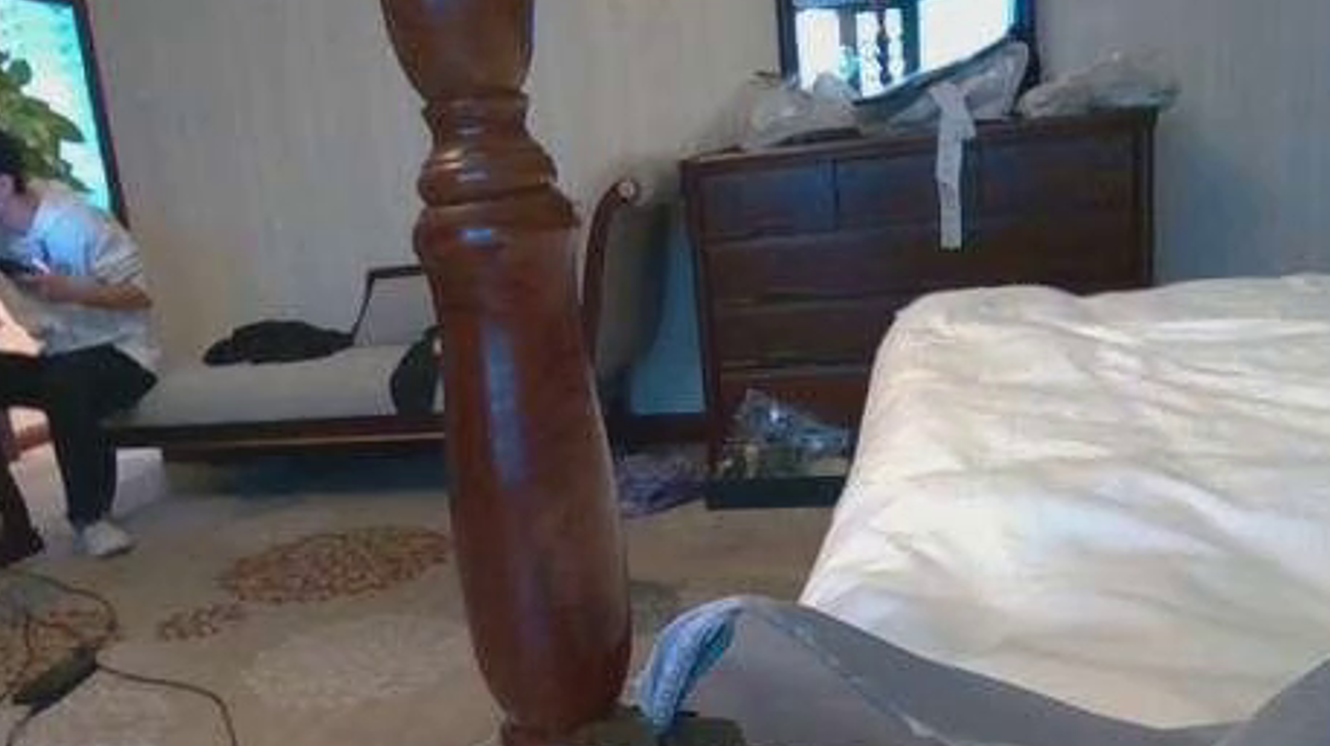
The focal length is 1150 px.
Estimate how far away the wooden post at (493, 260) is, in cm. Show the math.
True span ≈ 8.3 cm
Edges: (424, 271), (576, 249)
Span in pixels = √((576 - 424)² + (271 - 249)²) = 154 px
Distance = focal length × true span / span in pixels = 1150 × 8.3 / 154 = 62.0 cm
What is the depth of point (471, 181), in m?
0.586
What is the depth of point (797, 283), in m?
3.072
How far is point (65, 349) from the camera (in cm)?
325.8
